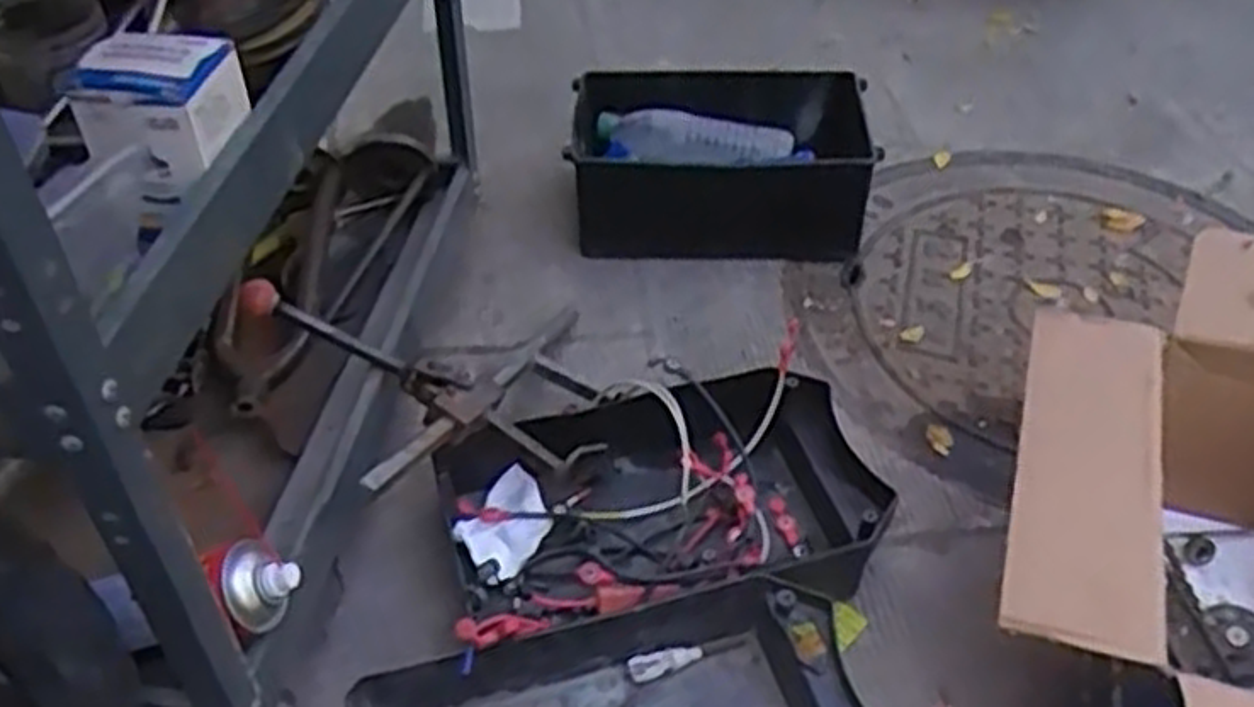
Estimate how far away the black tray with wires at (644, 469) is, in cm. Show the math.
Endpoints: (445, 515), (881, 480)
Real size ≈ 37.5 cm
Apparent size = √((881 − 445)² + (515 − 480)²) = 437 px
Focal length ≈ 1110 px
Depth = focal length × real size / apparent size = 1110 × 37.5 / 437 = 95.3 cm
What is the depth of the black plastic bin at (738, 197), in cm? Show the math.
Endpoints: (562, 155), (875, 155)
Real size ≈ 36.7 cm
Apparent size = 875 − 562 = 313 px
Depth = focal length × real size / apparent size = 1110 × 36.7 / 313 = 130.2 cm
